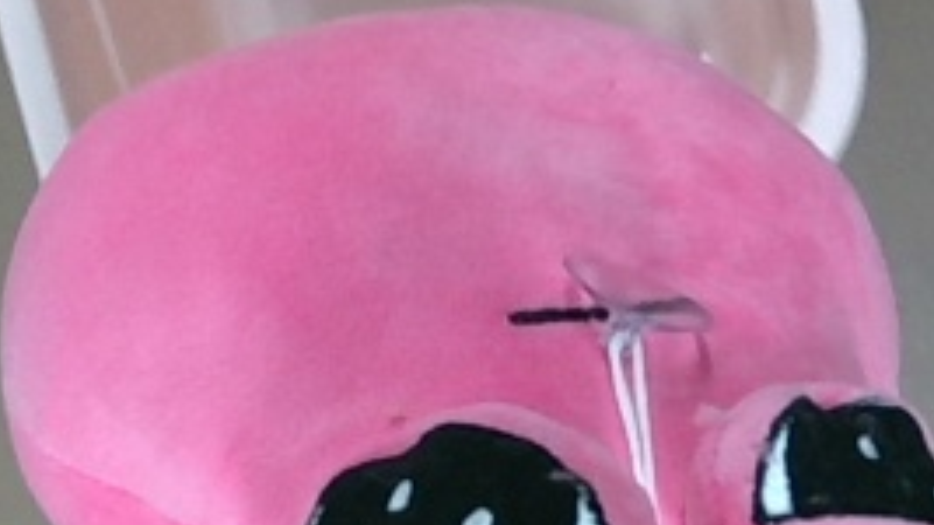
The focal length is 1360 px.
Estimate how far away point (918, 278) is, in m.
0.528
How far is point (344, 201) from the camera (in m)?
0.218
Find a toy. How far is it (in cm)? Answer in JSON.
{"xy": [446, 348], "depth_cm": 21.3}
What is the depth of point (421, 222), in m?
0.219
